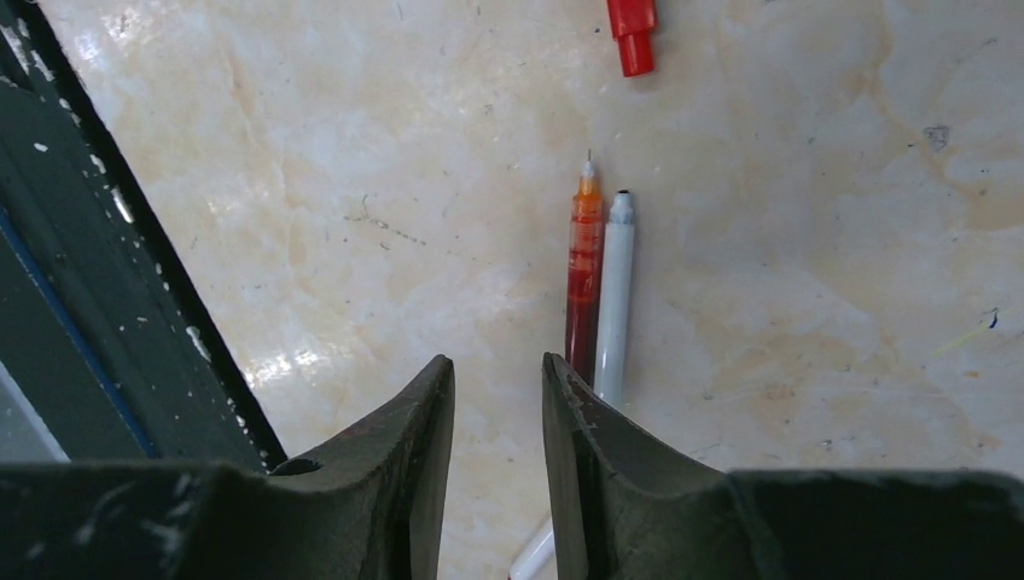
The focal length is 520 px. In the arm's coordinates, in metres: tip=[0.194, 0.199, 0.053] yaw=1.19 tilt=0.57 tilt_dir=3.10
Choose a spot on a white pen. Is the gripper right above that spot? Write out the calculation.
White pen: at (616, 271)
Spot straight below the gripper: (524, 313)
Gap right in the picture ≈ 0.031 m
Gap up in the picture ≈ 0.019 m
Picture right, in the arm's axes = (cos(yaw), sin(yaw)) = (cos(1.19), sin(1.19)) = (0.372, 0.928)
Picture up, in the arm's axes = (-sin(yaw), cos(yaw)) = (-0.928, 0.372)
Move = gap right × picture right + gap up × picture up = 0.031 × (0.372, 0.928) + 0.019 × (-0.928, 0.372) = (-0.006, 0.036) m
New position = tip + move = (0.194, 0.199) + (-0.006, 0.036) = (0.188, 0.235) m
Distance to move = √((-0.006)² + 0.036²) = 0.036 m
Lined up (within 0.02 m)? 0.036 ≥ 0.02, so no
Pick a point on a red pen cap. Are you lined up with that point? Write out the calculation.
Red pen cap: at (638, 61)
Spot straight below the gripper: (524, 313)
Gap right in the picture ≈ 0.033 m
Gap up in the picture ≈ 0.082 m
Picture right, in the arm's axes = (cos(yaw), sin(yaw)) = (cos(1.19), sin(1.19)) = (0.372, 0.928)
Picture up, in the arm's axes = (-sin(yaw), cos(yaw)) = (-0.928, 0.372)
Move = gap right × picture right + gap up × picture up = 0.033 × (0.372, 0.928) + 0.082 × (-0.928, 0.372) = (-0.064, 0.061) m
New position = tip + move = (0.194, 0.199) + (-0.064, 0.061) = (0.130, 0.260) m
Distance to move = √((-0.064)² + 0.061²) = 0.088 m
Lined up (within 0.02 m)? 0.088 ≥ 0.02, so no
